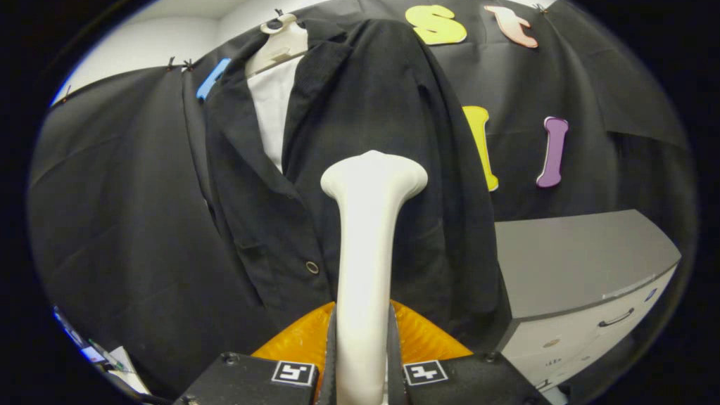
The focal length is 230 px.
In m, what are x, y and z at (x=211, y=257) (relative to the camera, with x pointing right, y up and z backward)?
(-0.704, -0.287, -0.870)

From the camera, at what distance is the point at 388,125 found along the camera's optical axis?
255 millimetres

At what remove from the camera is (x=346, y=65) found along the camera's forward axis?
0.250m

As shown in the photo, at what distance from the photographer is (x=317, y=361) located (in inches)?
2.70

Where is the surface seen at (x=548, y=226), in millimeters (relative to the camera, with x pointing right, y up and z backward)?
(384, -50, -339)

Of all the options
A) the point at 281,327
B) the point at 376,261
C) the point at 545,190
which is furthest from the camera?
the point at 545,190

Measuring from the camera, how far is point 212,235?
89.6 cm

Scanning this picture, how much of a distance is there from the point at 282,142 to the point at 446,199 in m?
0.239

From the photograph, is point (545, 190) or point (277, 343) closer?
point (277, 343)

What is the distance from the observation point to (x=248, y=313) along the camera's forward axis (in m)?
0.980

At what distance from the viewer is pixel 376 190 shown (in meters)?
0.151

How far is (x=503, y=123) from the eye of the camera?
1.849 feet

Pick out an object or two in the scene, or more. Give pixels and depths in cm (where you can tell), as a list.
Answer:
- black jacket [359,119]: 26.2 cm
- white hanger [278,46]

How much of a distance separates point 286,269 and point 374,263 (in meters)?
0.234

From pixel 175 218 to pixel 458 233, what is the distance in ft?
3.383

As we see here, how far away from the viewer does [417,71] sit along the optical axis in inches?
9.42

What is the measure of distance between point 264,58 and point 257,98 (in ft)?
0.344

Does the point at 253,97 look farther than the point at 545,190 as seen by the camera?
No
